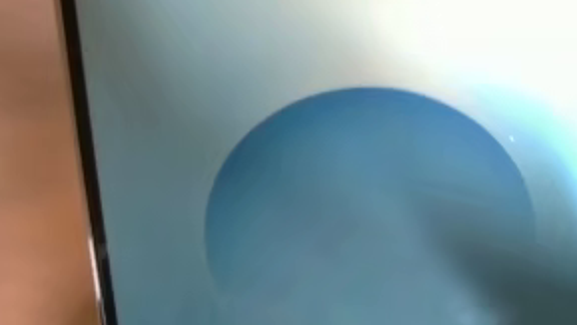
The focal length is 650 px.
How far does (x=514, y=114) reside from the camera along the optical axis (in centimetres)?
7.3

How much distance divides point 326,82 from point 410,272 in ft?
0.088

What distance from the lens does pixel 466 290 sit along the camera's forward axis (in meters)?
0.082

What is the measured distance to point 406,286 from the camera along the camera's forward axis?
0.083 m

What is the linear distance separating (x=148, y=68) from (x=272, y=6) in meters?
0.016

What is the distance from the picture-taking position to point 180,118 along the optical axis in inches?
3.08

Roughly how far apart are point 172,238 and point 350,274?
0.023 m

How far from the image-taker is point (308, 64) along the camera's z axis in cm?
7.4

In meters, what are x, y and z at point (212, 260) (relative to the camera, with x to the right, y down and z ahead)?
(-0.009, 0.012, 0.084)

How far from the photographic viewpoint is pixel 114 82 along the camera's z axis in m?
0.078

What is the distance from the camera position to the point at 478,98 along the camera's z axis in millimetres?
73

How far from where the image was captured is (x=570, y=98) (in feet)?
0.235

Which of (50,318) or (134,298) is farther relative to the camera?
(50,318)

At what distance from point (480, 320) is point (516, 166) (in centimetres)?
2.2

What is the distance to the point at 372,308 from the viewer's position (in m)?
0.085

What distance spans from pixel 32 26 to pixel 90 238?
211 mm

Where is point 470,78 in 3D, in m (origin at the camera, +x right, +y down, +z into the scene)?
(0.021, -0.010, 0.072)

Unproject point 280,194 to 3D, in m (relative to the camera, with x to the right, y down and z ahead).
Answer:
(-0.001, 0.004, 0.080)

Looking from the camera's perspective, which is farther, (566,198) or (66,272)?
(66,272)

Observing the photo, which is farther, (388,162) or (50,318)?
(50,318)
